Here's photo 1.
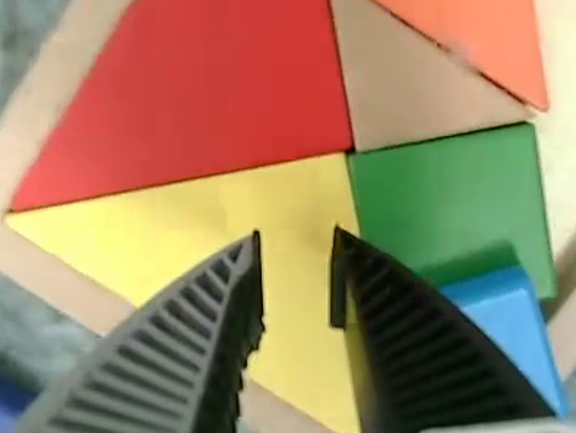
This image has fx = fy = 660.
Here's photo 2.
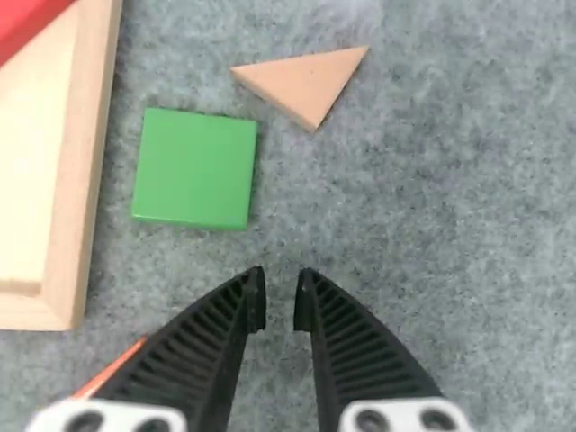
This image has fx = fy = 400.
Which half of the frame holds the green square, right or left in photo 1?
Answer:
Right
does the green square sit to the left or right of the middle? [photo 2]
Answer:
Left
